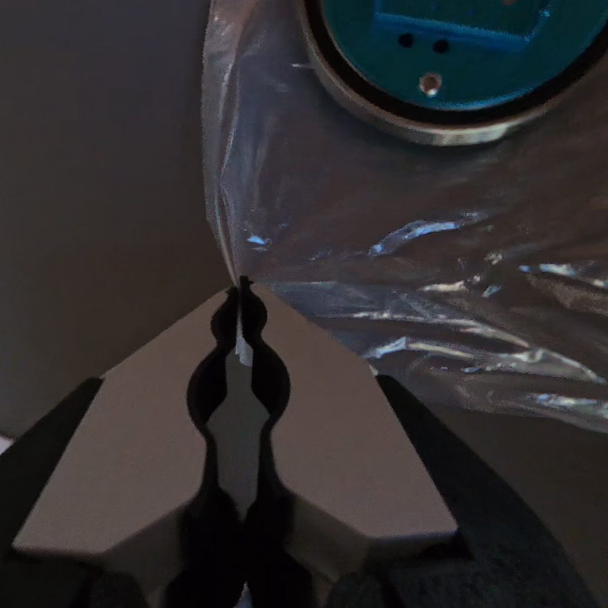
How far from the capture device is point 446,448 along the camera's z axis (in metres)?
0.08

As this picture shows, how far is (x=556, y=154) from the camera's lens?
0.16 meters

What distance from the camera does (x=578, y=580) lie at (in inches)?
2.51

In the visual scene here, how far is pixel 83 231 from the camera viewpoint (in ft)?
0.54

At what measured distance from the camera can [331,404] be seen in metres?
0.09

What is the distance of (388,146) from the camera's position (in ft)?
0.53

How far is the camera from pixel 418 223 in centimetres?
15.9

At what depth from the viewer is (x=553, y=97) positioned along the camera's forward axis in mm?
146

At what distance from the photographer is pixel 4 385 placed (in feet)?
0.53
